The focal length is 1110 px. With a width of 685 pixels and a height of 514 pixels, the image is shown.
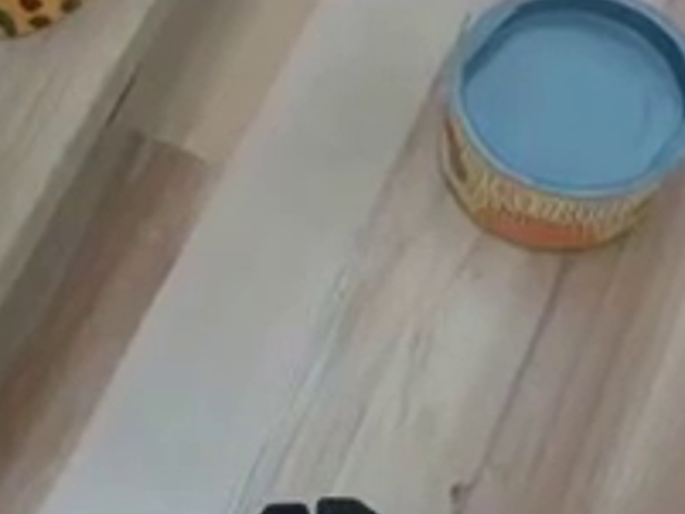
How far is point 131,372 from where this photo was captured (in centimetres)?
29.8

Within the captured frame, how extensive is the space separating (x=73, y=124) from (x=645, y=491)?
174mm

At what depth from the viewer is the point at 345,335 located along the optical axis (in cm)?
30.5

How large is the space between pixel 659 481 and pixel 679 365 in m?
0.033

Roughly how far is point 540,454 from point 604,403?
2.3 cm

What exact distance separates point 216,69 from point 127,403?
10.9cm

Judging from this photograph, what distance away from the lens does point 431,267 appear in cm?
31.5

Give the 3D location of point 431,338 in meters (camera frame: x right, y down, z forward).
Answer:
(0.023, 0.023, 0.306)

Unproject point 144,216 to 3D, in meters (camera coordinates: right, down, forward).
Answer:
(-0.058, -0.012, 0.319)

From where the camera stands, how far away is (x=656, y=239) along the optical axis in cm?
32.1

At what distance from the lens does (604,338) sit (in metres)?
0.307

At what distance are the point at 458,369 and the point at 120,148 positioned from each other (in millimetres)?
118

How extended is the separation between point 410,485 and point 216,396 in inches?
2.23

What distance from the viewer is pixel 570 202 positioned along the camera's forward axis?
294 millimetres

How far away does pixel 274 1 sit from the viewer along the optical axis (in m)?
0.352

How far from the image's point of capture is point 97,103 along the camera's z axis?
0.283 m

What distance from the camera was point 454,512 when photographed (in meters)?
0.285

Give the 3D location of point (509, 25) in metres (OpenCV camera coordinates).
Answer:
(0.043, -0.061, 0.310)
